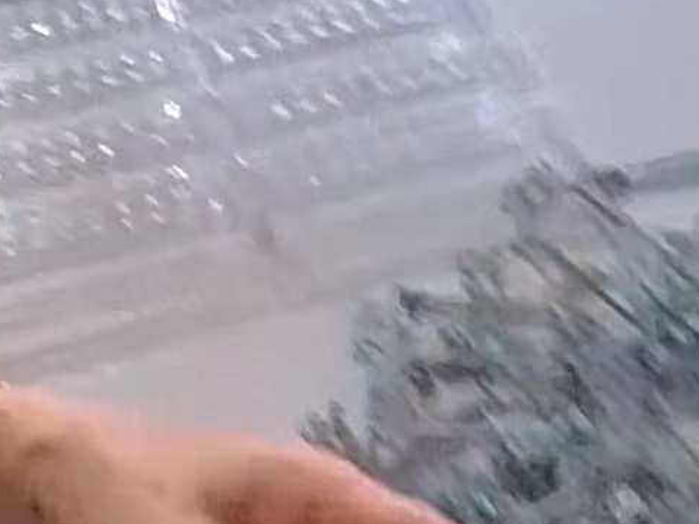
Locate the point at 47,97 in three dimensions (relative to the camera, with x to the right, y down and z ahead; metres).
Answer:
(-0.157, -0.086, 0.536)

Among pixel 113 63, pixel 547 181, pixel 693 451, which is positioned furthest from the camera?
pixel 113 63

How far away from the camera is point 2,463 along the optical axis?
1.097 ft

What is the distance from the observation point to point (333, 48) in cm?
57.9

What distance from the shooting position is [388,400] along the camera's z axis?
17.70 inches

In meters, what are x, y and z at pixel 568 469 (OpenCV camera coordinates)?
(0.083, 0.080, 0.432)

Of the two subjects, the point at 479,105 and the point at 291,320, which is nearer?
the point at 291,320

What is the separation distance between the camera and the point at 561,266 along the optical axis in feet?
1.596

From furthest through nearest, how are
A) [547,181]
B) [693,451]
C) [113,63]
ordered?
[113,63]
[547,181]
[693,451]

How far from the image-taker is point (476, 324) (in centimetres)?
46.6

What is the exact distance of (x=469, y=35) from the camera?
58.4 cm

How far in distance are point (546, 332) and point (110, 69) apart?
25.7 centimetres

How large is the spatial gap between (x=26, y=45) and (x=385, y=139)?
0.681ft

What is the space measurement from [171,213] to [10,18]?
17.3cm

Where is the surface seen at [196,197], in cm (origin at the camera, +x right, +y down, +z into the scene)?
(-7.4, -3.1, 50.9)

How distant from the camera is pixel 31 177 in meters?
0.506

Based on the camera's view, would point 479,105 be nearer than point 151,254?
No

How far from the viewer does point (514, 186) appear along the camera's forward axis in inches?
19.87

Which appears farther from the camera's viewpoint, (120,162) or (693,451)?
(120,162)

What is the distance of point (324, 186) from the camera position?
20.58 inches

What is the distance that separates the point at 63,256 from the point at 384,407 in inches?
6.53

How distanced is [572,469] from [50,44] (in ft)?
1.143

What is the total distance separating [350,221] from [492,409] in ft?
0.391
